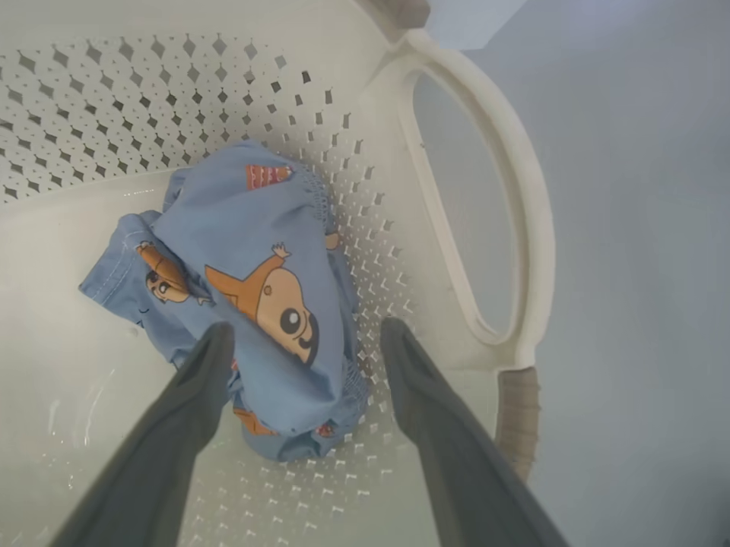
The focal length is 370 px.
Q1. Next: the clothes at (258, 290) or pixel (626, 490), which is closer to the camera?
Options: the clothes at (258, 290) | pixel (626, 490)
A1. the clothes at (258, 290)

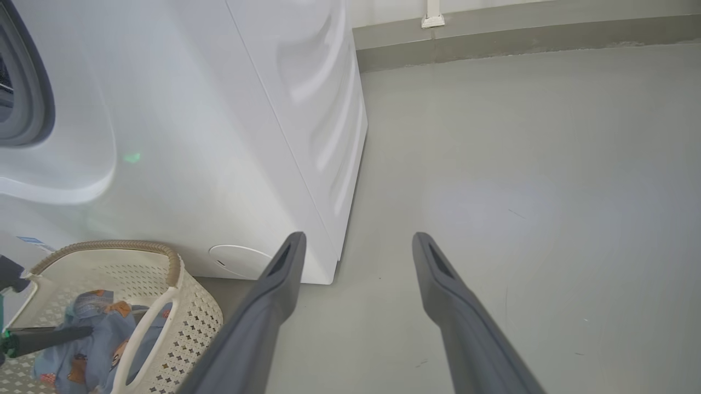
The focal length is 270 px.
Q2. Next: pixel (610, 369) or pixel (368, 254), which is closer to the camera?
Options: pixel (610, 369) | pixel (368, 254)
A2. pixel (610, 369)

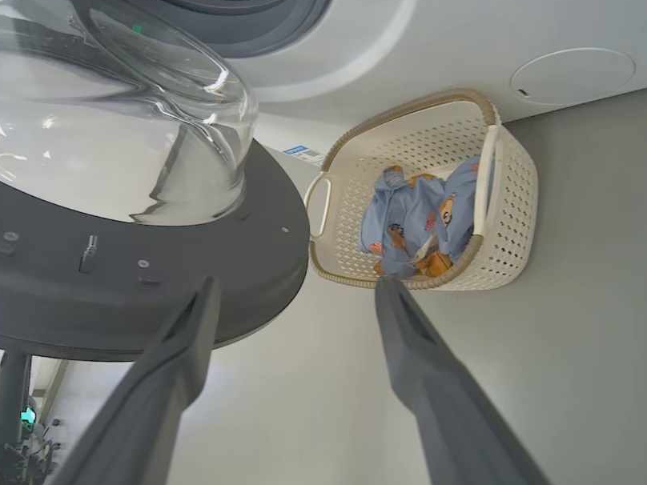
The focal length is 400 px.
Q3. Next: pixel (234, 384) or pixel (357, 11), which is closer to the camera?
Options: pixel (234, 384) | pixel (357, 11)
A3. pixel (357, 11)

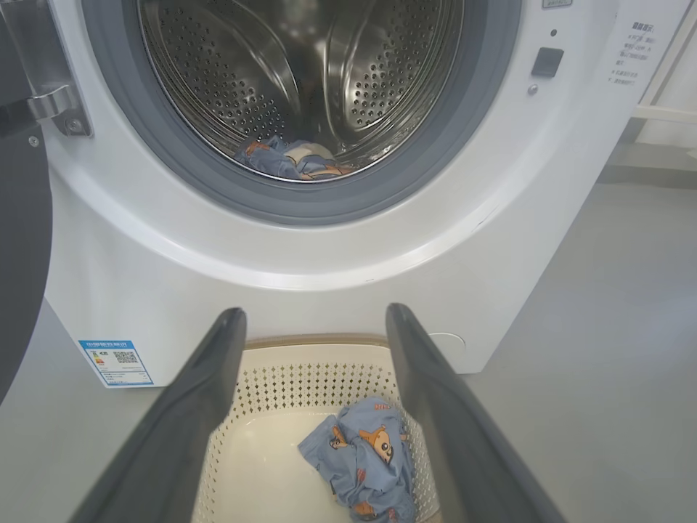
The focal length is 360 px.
Q4. Next: pixel (526, 339) or pixel (1, 395), which is closer to the camera?
Options: pixel (1, 395) | pixel (526, 339)
A4. pixel (1, 395)

